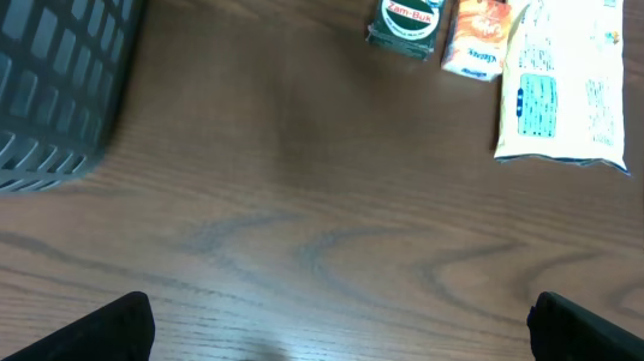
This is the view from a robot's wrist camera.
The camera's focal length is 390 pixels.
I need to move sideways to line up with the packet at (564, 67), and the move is 8.3 inches right.
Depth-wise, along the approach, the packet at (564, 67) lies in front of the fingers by 11.9 inches.
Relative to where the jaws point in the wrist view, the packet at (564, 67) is 0.2 inches up.
